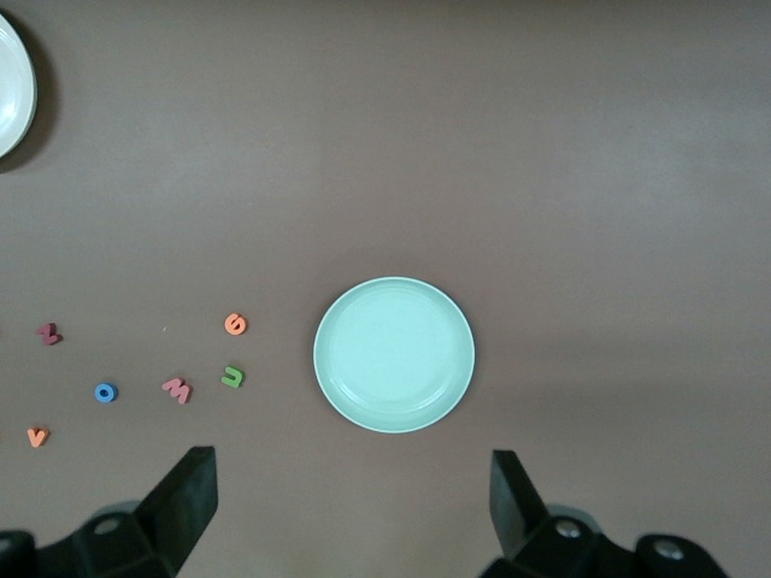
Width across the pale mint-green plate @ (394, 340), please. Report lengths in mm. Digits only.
199
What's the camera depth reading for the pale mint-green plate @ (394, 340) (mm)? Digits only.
592
